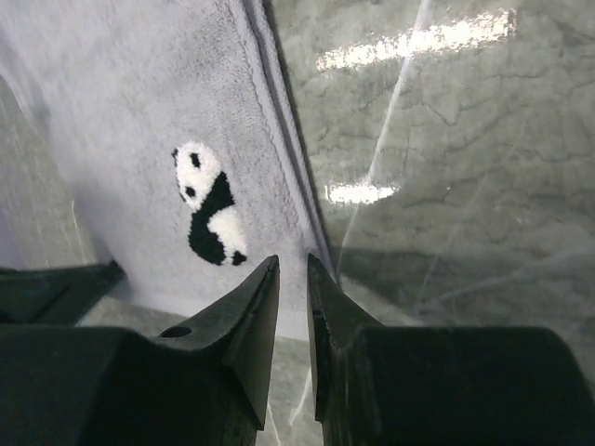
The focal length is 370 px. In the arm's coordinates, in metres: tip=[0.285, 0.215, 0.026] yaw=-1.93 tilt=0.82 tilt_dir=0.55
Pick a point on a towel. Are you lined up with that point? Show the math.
Towel: pixel (155, 98)
Going straight down, the gripper lands at: (309, 255)
Offset right in the picture: about -0.099 m
Offset up in the picture: about 0.060 m
Picture right, in the arm's axes = (cos(yaw), sin(yaw)) = (cos(-1.93), sin(-1.93)) = (-0.352, -0.936)
Picture up, in the arm's axes = (-sin(yaw), cos(yaw)) = (0.936, -0.352)
Move = offset right * picture right + offset up * picture up = -0.099 * (-0.352, -0.936) + 0.060 * (0.936, -0.352) = (0.091, 0.072) m
Target = tip + move = (0.285, 0.215) + (0.091, 0.072) = (0.376, 0.287) m
Length of the move = sqrt(0.091^2 + 0.072^2) = 0.116 m
Lined up (within 0.02 m)? 0.116 >= 0.02, so no
